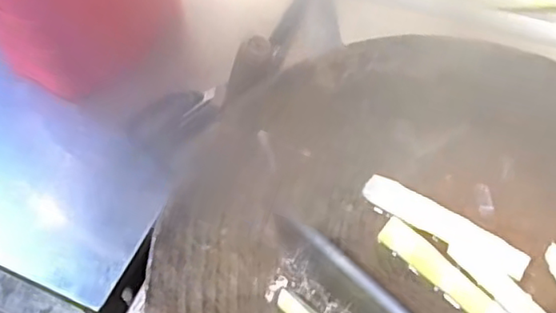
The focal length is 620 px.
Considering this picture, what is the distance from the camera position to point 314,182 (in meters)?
0.460

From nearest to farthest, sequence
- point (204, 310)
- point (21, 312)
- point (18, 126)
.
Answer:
point (204, 310) < point (18, 126) < point (21, 312)

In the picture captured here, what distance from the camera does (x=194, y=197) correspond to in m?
0.453

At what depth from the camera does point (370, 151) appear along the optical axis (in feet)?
1.557

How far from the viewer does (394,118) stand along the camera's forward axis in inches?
19.23

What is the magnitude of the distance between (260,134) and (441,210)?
0.480 ft

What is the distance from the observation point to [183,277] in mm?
426

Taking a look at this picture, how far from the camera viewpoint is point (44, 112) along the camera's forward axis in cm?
63.4

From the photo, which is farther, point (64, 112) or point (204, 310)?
point (64, 112)

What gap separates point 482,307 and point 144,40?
409 millimetres

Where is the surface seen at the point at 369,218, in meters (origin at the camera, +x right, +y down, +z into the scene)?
(0.065, 0.045, 0.445)

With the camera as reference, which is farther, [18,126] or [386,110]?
[18,126]

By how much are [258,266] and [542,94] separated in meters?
0.258

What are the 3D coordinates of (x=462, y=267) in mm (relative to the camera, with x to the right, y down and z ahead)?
(124, 75, 420)

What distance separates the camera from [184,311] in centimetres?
41.3

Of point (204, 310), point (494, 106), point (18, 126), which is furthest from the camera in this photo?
point (18, 126)

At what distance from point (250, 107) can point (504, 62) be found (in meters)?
0.208

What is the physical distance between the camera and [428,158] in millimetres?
468

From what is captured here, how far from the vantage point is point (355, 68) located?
1.696 feet

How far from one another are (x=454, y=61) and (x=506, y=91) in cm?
5.0

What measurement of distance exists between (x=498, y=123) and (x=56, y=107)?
0.429 m

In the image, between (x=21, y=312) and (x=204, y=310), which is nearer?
(x=204, y=310)

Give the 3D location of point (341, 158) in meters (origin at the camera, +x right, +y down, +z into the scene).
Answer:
(0.048, 0.002, 0.472)
